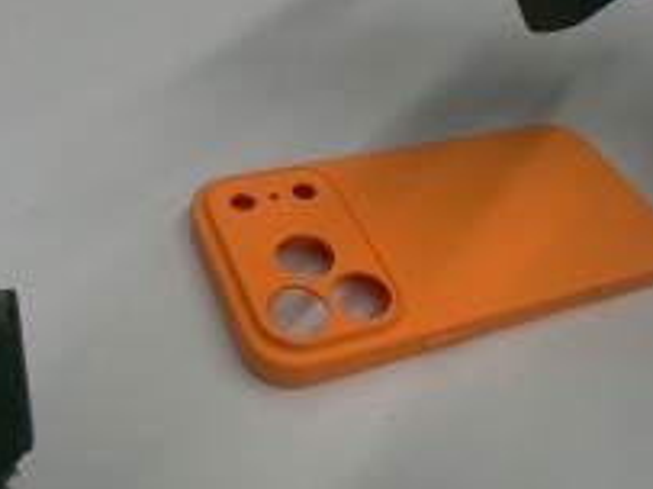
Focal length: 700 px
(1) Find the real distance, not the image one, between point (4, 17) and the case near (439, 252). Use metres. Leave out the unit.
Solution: 0.205
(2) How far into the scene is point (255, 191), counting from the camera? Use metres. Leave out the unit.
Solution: 0.217
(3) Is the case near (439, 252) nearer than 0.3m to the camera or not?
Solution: Yes
